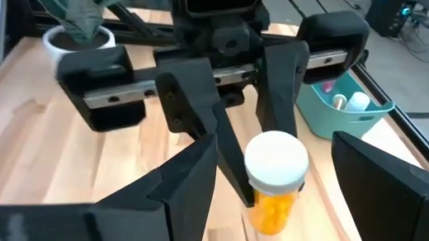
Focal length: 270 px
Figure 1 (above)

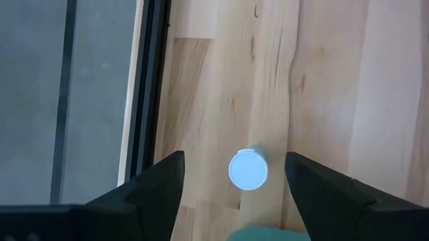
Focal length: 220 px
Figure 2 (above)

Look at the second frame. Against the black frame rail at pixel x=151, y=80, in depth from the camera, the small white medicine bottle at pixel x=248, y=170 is closer.
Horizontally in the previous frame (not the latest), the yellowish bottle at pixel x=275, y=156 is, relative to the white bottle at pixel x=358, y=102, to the left.
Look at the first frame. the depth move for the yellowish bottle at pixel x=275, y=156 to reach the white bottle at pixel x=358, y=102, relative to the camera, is farther
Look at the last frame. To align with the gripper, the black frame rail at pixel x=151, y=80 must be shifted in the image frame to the right.
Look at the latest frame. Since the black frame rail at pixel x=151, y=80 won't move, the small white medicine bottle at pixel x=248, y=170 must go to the left in the image to meet it.
